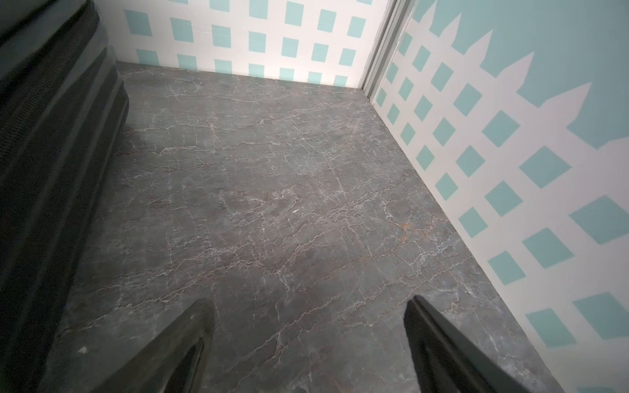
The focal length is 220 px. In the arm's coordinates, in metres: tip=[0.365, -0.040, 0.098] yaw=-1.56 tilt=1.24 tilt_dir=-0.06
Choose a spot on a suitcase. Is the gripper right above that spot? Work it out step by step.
Suitcase: pixel (64, 100)
Spot straight below the gripper: (285, 357)
Gap right in the picture ≈ -0.171 m
Gap up in the picture ≈ 0.113 m
Picture right, in the arm's axes = (cos(yaw), sin(yaw)) = (cos(-1.56), sin(-1.56)) = (0.011, -1.000)
Picture up, in the arm's axes = (-sin(yaw), cos(yaw)) = (1.000, 0.011)
Move = gap right × picture right + gap up × picture up = -0.171 × (0.011, -1.000) + 0.113 × (1.000, 0.011) = (0.111, 0.172) m
New position = tip + move = (0.365, -0.040) + (0.111, 0.172) = (0.476, 0.132) m
Length of the move = √(0.111² + 0.172²) = 0.205 m
Lined up (within 0.02 m)? 0.205 ≥ 0.02, so no
